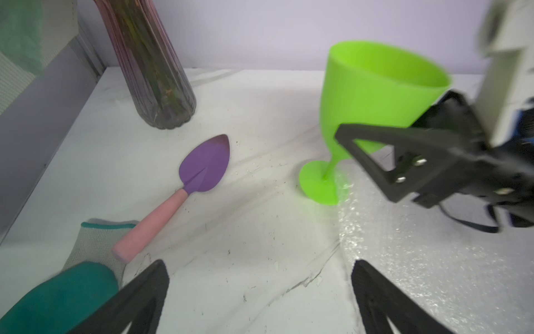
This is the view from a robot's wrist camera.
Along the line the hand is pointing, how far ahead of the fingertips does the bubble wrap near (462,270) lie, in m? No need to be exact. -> Estimated 0.11 metres.
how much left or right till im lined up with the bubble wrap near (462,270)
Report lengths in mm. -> 274 millimetres to the right, more or less.
